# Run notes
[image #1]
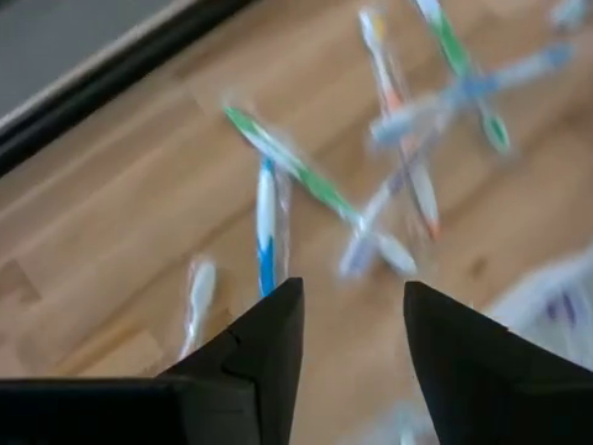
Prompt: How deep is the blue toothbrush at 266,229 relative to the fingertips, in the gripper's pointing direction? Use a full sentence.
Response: In the gripper's forward direction, the gap from the tips to the blue toothbrush at 266,229 measures 0.173 m.

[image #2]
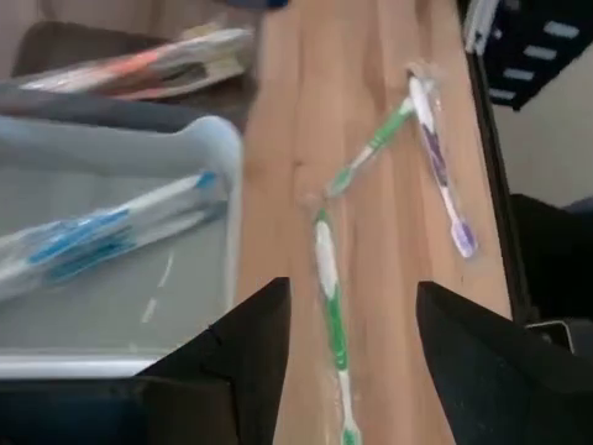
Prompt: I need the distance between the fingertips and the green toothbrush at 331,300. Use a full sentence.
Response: From the end effector fingertips to the green toothbrush at 331,300 it is 0.190 m.

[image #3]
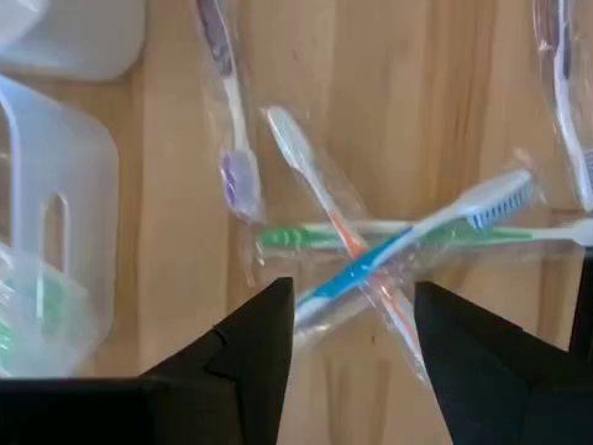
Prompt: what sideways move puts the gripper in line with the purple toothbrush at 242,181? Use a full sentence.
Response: Measured left/right from the fingertips, the purple toothbrush at 242,181 sits 0.048 m left.

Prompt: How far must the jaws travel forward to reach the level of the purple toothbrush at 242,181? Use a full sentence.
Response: To be level with the purple toothbrush at 242,181, the gripper must still advance 0.095 m.

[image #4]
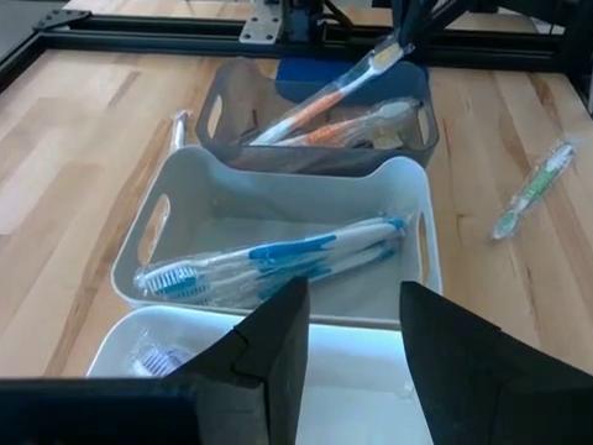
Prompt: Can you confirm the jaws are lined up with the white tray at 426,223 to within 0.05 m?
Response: no

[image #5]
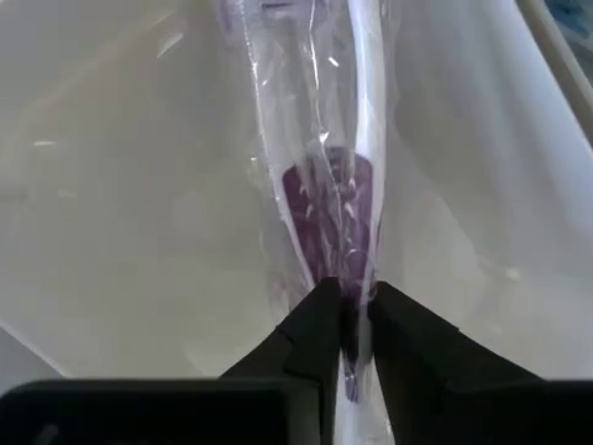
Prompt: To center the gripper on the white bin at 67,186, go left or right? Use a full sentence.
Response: Relative to the gripper, the white bin at 67,186 is on the left.

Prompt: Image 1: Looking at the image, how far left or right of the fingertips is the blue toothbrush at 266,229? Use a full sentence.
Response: The side offset from the fingertips to the blue toothbrush at 266,229 works out to 0.048 m left.

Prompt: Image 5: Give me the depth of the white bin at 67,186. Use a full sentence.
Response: From where the picture was taken, the white bin at 67,186 is about 0.137 m away.

